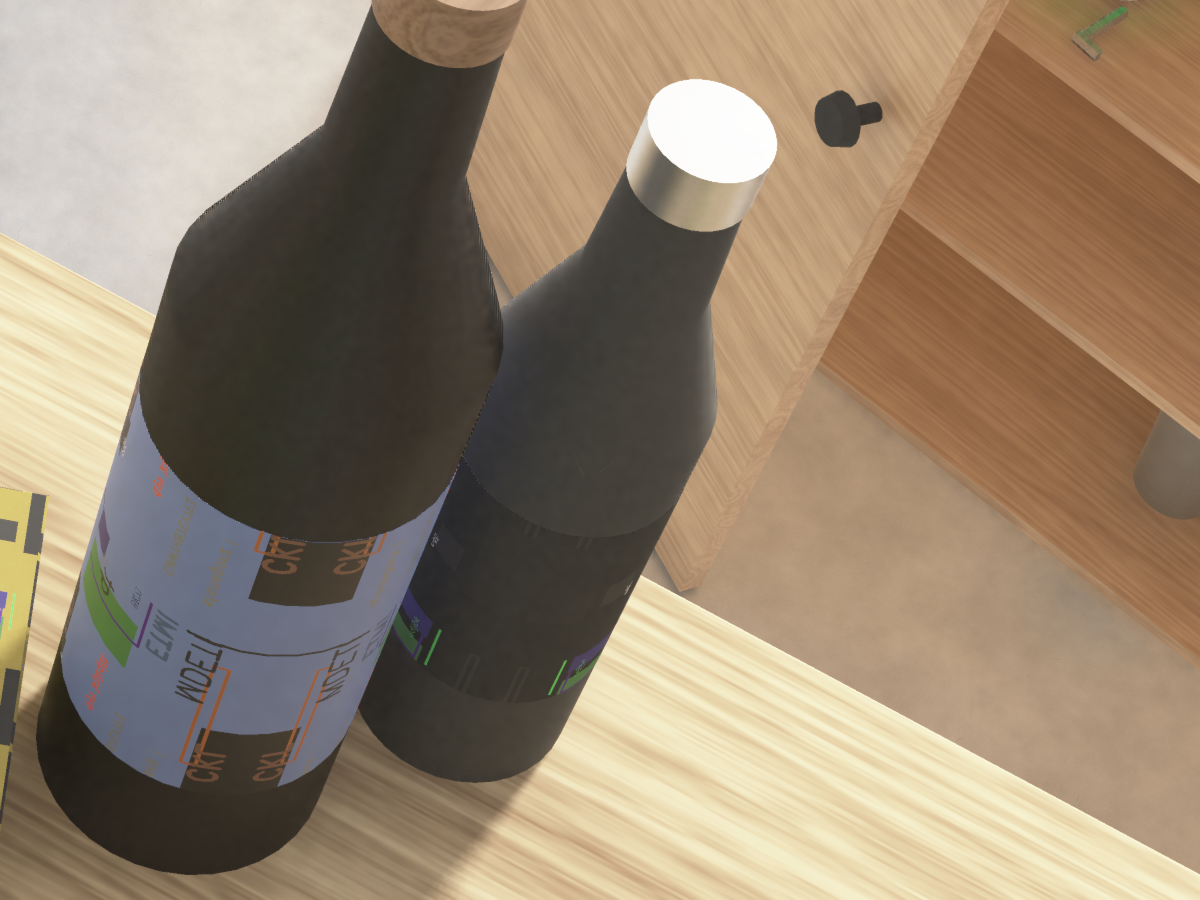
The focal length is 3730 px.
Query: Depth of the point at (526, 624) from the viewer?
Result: 92.8 cm
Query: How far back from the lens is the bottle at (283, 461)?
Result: 81.0 cm
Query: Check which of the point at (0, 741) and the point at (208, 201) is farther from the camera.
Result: the point at (208, 201)
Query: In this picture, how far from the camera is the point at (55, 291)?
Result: 104.6 cm
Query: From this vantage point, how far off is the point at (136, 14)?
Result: 221.1 cm
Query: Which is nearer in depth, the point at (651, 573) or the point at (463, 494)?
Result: the point at (463, 494)
